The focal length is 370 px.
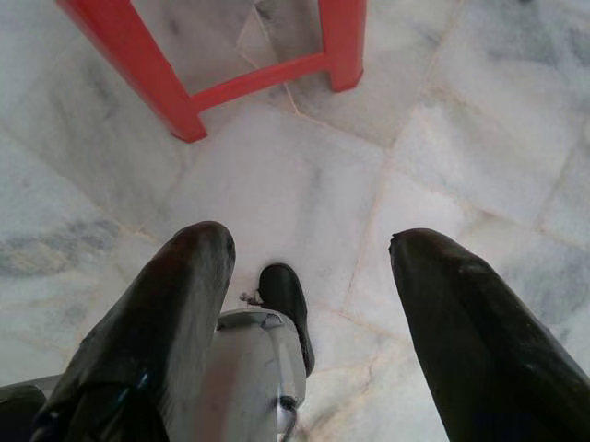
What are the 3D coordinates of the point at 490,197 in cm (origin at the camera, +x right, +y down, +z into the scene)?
(33.4, -3.7, 63.3)

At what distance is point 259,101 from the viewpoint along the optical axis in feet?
2.12

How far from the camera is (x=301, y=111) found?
2.105 ft

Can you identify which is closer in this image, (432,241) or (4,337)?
(432,241)

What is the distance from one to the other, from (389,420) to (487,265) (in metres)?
0.67

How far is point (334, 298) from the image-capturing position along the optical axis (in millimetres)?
635

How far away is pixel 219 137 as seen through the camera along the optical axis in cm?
64.7

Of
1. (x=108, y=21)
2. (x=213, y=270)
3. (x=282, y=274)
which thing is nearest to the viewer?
(x=213, y=270)

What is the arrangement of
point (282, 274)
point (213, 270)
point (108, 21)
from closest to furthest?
point (213, 270)
point (108, 21)
point (282, 274)

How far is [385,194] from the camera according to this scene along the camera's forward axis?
63.4 cm

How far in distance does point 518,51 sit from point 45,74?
0.83m

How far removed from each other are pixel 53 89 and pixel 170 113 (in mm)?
312

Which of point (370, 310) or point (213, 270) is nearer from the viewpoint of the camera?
point (213, 270)

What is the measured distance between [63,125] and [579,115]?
90.3 centimetres

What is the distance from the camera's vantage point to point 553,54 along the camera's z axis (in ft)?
2.07

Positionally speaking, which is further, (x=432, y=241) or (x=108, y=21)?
(x=108, y=21)

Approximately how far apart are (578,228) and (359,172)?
0.38 m

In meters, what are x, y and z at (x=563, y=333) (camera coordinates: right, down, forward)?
(0.458, 0.195, 0.633)

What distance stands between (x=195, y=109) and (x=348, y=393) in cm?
52.6

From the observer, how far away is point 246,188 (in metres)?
0.65

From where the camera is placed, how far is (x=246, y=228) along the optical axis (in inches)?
25.41

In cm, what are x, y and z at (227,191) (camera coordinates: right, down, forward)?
(-11.8, -4.7, 64.7)

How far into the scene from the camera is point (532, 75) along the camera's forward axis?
2.072ft
